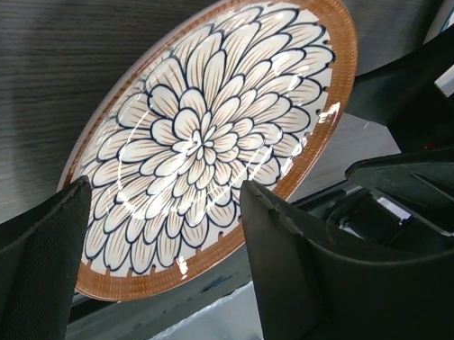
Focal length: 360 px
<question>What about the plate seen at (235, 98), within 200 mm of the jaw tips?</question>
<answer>yes</answer>
